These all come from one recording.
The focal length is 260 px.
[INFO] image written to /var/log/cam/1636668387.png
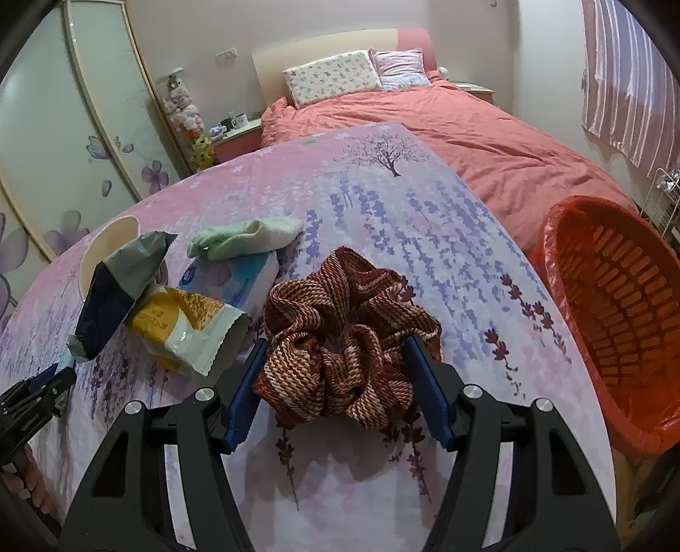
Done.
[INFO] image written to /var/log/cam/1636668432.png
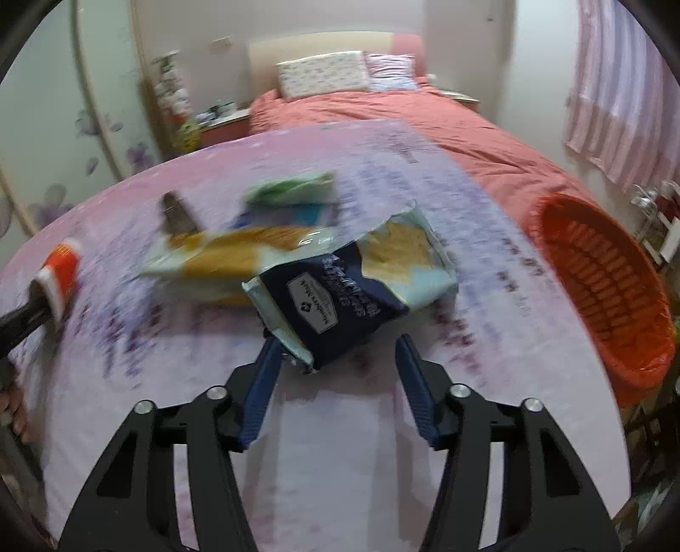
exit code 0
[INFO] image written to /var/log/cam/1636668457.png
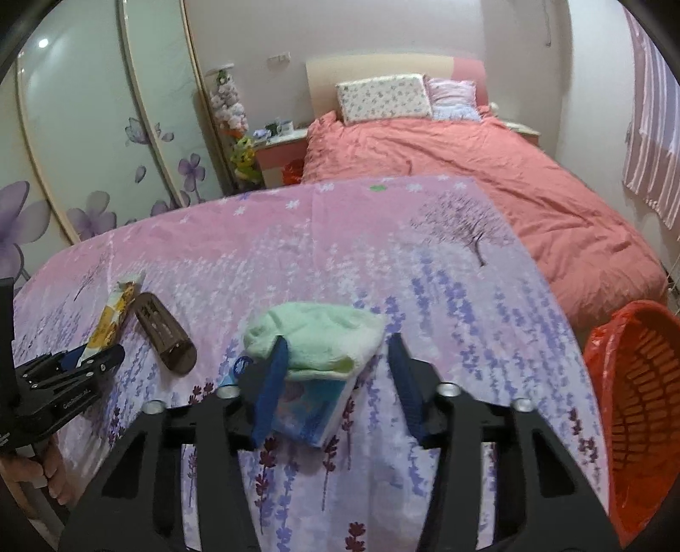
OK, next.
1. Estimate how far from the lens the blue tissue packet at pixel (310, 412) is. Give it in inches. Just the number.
4.9
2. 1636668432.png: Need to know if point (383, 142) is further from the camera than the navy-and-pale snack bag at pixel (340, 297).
yes
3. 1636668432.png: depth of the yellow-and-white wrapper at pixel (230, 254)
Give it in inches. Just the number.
5.9
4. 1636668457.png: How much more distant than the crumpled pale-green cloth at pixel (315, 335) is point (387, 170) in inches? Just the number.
33.9
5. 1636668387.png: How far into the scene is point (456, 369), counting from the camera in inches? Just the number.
4.7
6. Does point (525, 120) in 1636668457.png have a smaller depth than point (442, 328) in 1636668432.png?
no
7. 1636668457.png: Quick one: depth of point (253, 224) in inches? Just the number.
12.0
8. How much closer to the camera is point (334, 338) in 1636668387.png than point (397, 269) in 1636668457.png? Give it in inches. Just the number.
3.7
